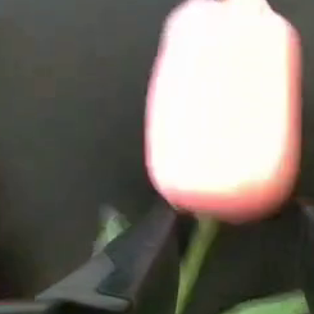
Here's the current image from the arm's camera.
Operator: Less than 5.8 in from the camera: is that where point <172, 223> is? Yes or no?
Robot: yes
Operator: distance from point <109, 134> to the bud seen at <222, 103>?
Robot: 1.4 in
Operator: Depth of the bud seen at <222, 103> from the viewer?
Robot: 3.5 in
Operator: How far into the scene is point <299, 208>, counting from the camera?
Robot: 3.8 in
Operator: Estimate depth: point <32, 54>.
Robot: 4.4 in
